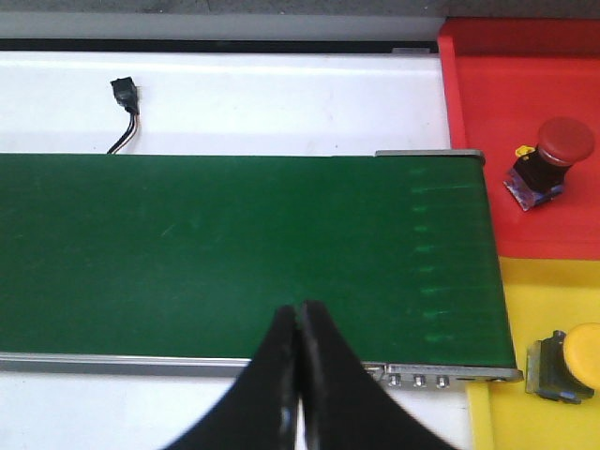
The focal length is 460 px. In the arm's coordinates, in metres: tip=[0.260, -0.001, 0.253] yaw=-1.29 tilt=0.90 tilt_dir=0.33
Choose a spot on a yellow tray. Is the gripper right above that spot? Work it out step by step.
Yellow tray: pixel (553, 294)
Going straight down, the gripper lands at: (327, 423)
Offset right in the image ≈ 0.174 m
Offset up in the image ≈ 0.095 m
Image right, in the arm's axes = (cos(yaw), sin(yaw)) = (cos(-1.29), sin(-1.29)) = (0.277, -0.961)
Image up, in the arm's axes = (-sin(yaw), cos(yaw)) = (0.961, 0.277)
Move = offset right × image right + offset up × image up = 0.174 × (0.277, -0.961) + 0.095 × (0.961, 0.277) = (0.139, -0.141) m
Target = tip + move = (0.260, -0.001) + (0.139, -0.141) = (0.399, -0.142) m
Distance to move = √(0.139² + (-0.141)²) = 0.198 m
Lined up (within 0.02 m)? 0.198 ≥ 0.02, so no
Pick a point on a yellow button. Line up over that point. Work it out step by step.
Yellow button: pixel (582, 341)
Going straight down, the gripper lands at: (327, 423)
Offset right in the image ≈ 0.148 m
Offset up in the image ≈ 0.041 m
Image right, in the arm's axes = (cos(yaw), sin(yaw)) = (cos(-1.29), sin(-1.29)) = (0.277, -0.961)
Image up, in the arm's axes = (-sin(yaw), cos(yaw)) = (0.961, 0.277)
Move = offset right × image right + offset up × image up = 0.148 × (0.277, -0.961) + 0.041 × (0.961, 0.277) = (0.080, -0.131) m
Target = tip + move = (0.260, -0.001) + (0.080, -0.131) = (0.340, -0.132) m
Distance to move = √(0.080² + (-0.131)²) = 0.153 m
Lined up to begin with (within 0.02 m)? 0.153 ≥ 0.02, so no
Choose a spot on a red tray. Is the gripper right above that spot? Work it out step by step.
Red tray: pixel (517, 74)
Going straight down, the gripper lands at: (327, 423)
Offset right in the image ≈ 0.198 m
Offset up in the image ≈ 0.318 m
Image right, in the arm's axes = (cos(yaw), sin(yaw)) = (cos(-1.29), sin(-1.29)) = (0.277, -0.961)
Image up, in the arm's axes = (-sin(yaw), cos(yaw)) = (0.961, 0.277)
Move = offset right × image right + offset up × image up = 0.198 × (0.277, -0.961) + 0.318 × (0.961, 0.277) = (0.360, -0.102) m
Target = tip + move = (0.260, -0.001) + (0.360, -0.102) = (0.620, -0.103) m
Distance to move = √(0.360² + (-0.102)²) = 0.374 m
Lined up (within 0.02 m)? 0.374 ≥ 0.02, so no
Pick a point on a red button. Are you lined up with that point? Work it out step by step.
Red button: pixel (565, 138)
Going straight down, the gripper lands at: (327, 423)
Offset right in the image ≈ 0.177 m
Offset up in the image ≈ 0.182 m
Image right, in the arm's axes = (cos(yaw), sin(yaw)) = (cos(-1.29), sin(-1.29)) = (0.277, -0.961)
Image up, in the arm's axes = (-sin(yaw), cos(yaw)) = (0.961, 0.277)
Move = offset right × image right + offset up × image up = 0.177 × (0.277, -0.961) + 0.182 × (0.961, 0.277) = (0.224, -0.120) m
Target = tip + move = (0.260, -0.001) + (0.224, -0.120) = (0.484, -0.121) m
Distance to move = √(0.224² + (-0.120)²) = 0.254 m
Lined up (within 0.02 m)? 0.254 ≥ 0.02, so no
